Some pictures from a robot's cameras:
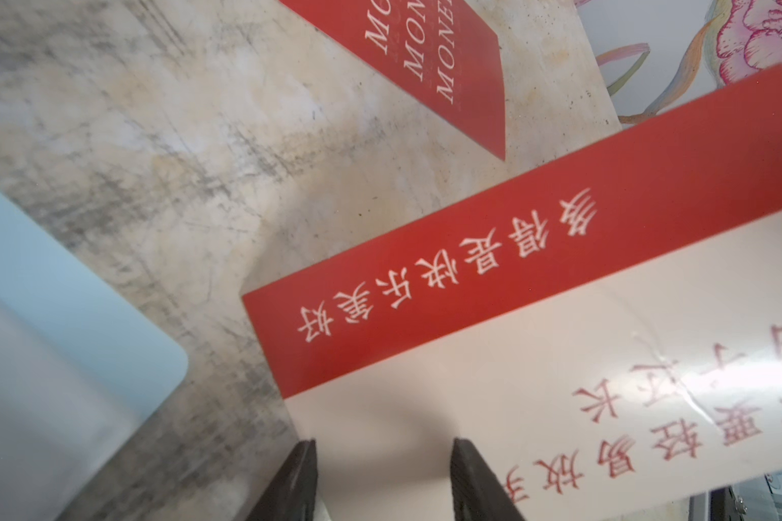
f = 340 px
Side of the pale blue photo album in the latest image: left.
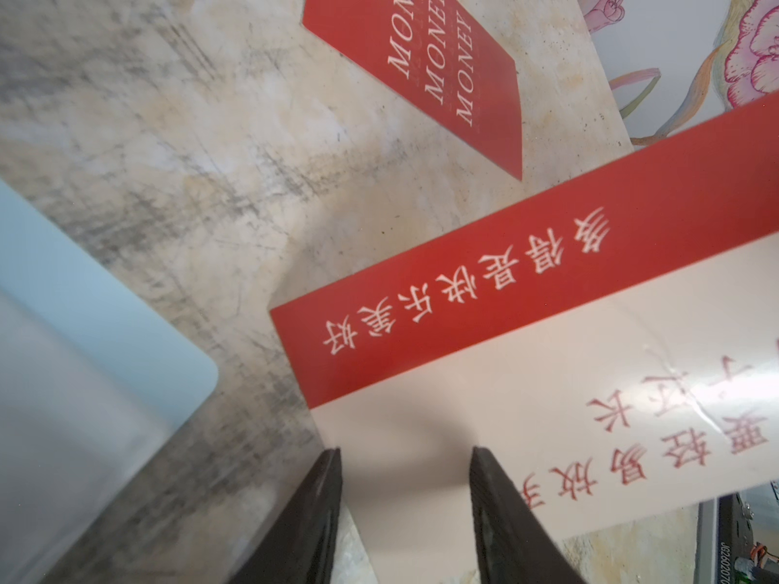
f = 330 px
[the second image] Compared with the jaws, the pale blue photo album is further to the left in the image.
